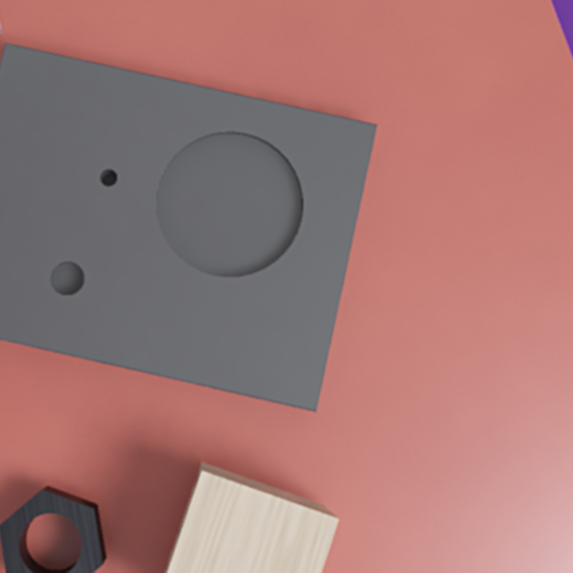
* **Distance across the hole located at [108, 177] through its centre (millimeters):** 5
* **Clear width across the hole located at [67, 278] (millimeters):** 9
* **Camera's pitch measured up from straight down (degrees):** 6
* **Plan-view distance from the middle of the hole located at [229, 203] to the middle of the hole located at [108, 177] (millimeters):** 34
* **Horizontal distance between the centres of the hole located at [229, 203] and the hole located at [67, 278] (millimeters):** 49
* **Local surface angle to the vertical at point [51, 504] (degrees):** 90
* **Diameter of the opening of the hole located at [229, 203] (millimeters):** 41
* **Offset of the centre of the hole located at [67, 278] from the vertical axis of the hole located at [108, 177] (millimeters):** 30
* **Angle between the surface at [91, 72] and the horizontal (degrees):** 0
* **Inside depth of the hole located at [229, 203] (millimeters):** 3
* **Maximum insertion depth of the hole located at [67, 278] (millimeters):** 4
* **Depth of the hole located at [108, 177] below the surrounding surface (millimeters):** 6
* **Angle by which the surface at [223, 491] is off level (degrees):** 0
